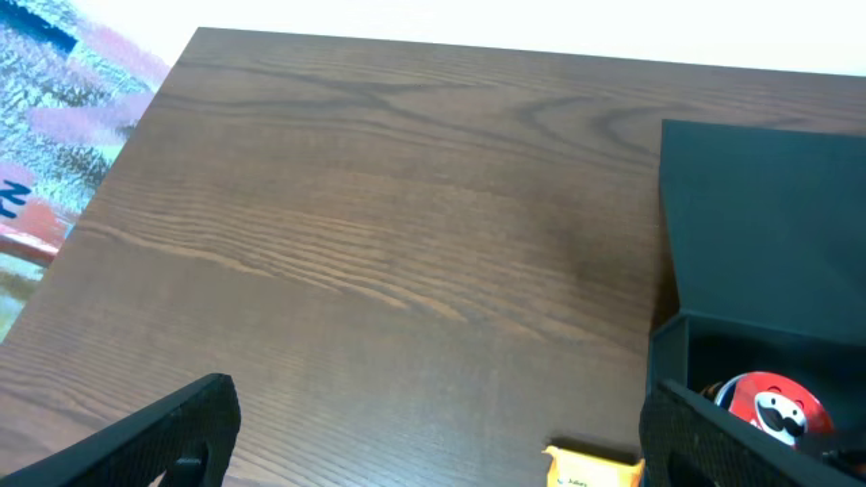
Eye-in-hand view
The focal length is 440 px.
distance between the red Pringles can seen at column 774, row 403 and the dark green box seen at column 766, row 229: 18.2 centimetres
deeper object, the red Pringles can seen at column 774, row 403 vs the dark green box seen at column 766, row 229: the dark green box
